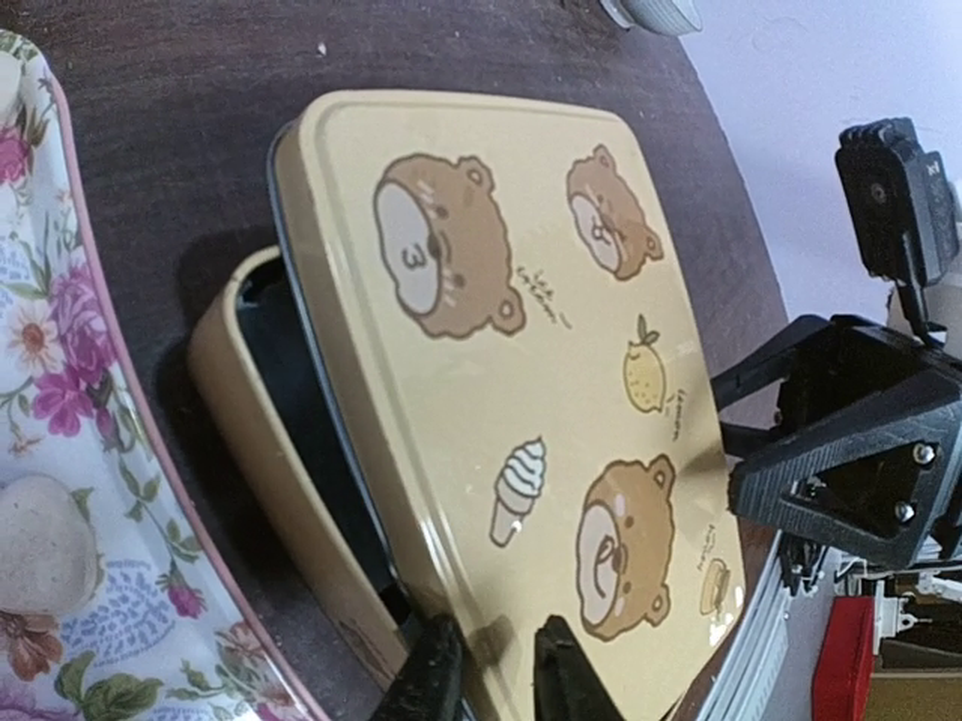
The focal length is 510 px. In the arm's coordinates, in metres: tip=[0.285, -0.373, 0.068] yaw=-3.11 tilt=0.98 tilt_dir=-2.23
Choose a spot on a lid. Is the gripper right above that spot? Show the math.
Lid: at (483, 262)
Where the gripper would land: (497, 637)
Gap right in the image: about -0.012 m
Gap up in the image: about 0.074 m
Image right, in the arm's axes = (cos(yaw), sin(yaw)) = (cos(-3.11), sin(-3.11)) = (-1.000, -0.032)
Image up, in the arm's axes = (-sin(yaw), cos(yaw)) = (0.032, -1.000)
Move = gap right * image right + gap up * image up = -0.012 * (-1.000, -0.032) + 0.074 * (0.032, -1.000) = (0.014, -0.074) m
Goal = tip + move = (0.285, -0.373) + (0.014, -0.074) = (0.299, -0.447) m
Distance to move = sqrt(0.014^2 + (-0.074)^2) = 0.075 m
Lined up (within 0.02 m)? 0.075 >= 0.02, so no
